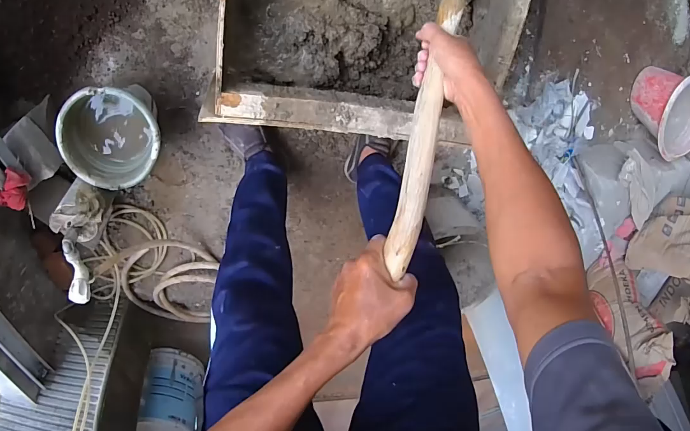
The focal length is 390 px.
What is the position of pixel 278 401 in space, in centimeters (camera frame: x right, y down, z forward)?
(-6.3, 18.6, 35.7)

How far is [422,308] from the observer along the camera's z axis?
57.2cm

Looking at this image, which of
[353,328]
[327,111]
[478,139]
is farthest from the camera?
[327,111]

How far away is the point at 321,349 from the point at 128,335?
1068 millimetres

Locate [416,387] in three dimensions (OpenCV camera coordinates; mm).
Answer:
(102, 235, 496)

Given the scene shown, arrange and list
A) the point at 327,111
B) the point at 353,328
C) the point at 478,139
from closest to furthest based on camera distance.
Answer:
the point at 353,328
the point at 478,139
the point at 327,111

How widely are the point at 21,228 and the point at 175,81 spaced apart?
684 millimetres

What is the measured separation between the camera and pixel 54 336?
98.8 centimetres

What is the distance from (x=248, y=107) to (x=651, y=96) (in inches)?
43.00

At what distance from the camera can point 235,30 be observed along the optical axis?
2.027 feet

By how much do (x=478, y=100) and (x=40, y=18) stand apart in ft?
2.926

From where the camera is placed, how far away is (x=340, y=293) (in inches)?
16.74

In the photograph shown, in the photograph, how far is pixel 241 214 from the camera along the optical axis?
29.50 inches

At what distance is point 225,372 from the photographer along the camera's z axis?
521 millimetres

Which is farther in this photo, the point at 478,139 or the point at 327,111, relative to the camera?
the point at 327,111

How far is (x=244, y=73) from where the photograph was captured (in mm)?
661

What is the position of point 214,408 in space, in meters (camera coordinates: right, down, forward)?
(-0.175, 0.268, 0.474)

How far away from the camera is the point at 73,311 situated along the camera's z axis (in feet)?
3.516

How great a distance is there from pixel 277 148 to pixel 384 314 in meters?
0.640

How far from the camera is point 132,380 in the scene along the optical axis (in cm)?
107.9

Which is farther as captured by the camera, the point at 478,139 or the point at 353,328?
the point at 478,139

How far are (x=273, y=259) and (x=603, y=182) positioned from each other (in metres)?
0.893
